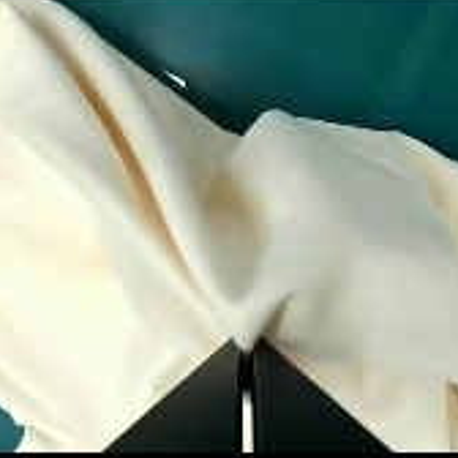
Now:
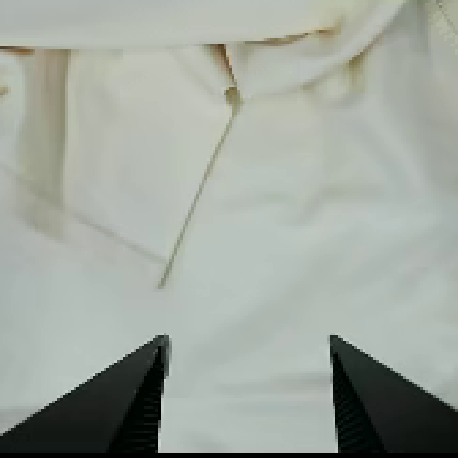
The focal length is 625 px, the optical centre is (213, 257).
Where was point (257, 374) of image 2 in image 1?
out of view
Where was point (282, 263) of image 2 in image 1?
out of view
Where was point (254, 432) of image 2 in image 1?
out of view
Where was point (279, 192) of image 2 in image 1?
out of view
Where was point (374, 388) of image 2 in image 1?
on the gripper
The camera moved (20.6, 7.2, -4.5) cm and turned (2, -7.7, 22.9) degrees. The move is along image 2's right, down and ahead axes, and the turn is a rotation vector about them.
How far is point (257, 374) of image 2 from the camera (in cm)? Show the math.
Same point in image 1: out of view, so can't triangulate
Estimated depth ≈ 33.3 cm
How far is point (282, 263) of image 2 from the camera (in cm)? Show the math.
Same point in image 1: out of view, so can't triangulate
Estimated depth ≈ 31.6 cm
